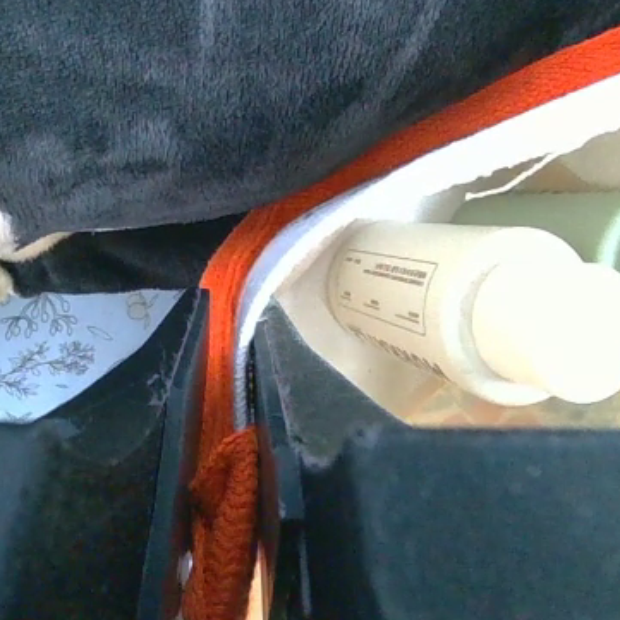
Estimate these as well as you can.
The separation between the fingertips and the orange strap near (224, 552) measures 6.1 cm.
